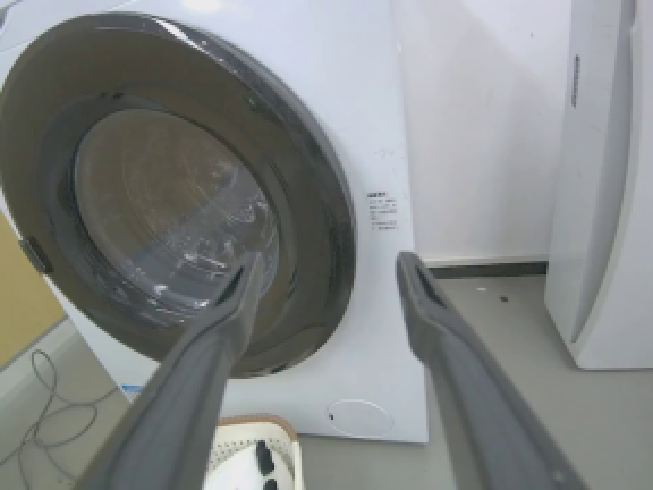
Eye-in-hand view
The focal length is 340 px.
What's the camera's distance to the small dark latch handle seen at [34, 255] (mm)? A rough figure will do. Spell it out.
four hundred sixty-nine millimetres
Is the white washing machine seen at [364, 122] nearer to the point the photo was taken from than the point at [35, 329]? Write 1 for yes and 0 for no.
1
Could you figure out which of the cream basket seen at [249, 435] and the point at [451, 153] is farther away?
the point at [451, 153]
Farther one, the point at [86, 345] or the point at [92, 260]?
the point at [86, 345]
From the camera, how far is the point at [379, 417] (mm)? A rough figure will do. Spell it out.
five hundred sixty-five millimetres
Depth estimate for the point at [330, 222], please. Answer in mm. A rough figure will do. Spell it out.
three hundred forty-nine millimetres
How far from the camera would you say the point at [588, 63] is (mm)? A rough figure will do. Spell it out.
four hundred eighty millimetres
